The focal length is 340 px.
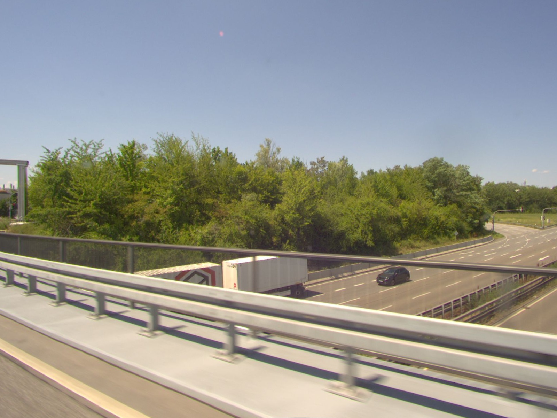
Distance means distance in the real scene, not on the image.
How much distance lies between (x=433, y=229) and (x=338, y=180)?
62.2ft

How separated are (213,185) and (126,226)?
34.0 feet

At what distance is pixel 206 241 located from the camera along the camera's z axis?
115ft

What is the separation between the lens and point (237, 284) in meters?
28.7

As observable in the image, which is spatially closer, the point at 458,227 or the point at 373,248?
the point at 373,248

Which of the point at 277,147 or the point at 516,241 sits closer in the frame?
the point at 277,147

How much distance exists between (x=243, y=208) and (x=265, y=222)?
2937mm

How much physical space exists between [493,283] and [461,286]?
3.85 metres

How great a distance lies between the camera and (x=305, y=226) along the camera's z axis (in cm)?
4129

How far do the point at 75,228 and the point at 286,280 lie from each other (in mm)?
21773

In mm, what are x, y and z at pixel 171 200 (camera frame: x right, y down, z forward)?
(-10972, -854, 36022)

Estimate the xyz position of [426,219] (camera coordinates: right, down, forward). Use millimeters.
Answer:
(25920, 1837, 58378)

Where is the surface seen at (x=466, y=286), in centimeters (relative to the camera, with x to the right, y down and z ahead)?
(1881, 741, 3296)

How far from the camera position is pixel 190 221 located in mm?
38508

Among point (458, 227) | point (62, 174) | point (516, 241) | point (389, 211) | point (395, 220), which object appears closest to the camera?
point (62, 174)

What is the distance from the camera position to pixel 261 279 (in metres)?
28.9

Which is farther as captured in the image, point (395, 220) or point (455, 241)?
point (455, 241)

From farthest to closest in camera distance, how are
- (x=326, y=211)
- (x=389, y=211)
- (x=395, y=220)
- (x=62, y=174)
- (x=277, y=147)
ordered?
(x=277, y=147), (x=395, y=220), (x=389, y=211), (x=326, y=211), (x=62, y=174)

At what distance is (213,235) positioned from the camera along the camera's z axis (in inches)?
1386

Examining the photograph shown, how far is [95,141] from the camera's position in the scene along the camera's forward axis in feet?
125

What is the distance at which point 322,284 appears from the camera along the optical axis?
37.1 metres

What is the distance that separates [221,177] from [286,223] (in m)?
9.83

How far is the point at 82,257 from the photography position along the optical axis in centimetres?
643
